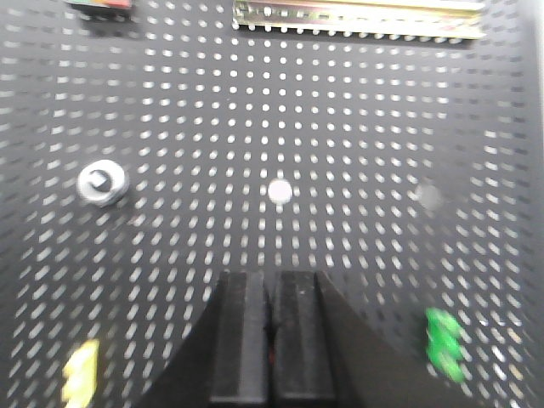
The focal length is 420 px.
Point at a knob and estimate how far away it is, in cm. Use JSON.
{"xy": [103, 184], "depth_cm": 35.8}
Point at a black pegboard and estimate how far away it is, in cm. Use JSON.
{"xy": [340, 127], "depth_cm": 40.8}
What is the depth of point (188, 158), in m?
0.390
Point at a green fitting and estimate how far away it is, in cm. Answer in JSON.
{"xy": [444, 343], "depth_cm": 36.0}
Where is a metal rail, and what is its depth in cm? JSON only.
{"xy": [358, 16], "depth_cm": 41.7}
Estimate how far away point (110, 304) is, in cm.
36.4
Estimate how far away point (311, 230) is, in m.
0.387
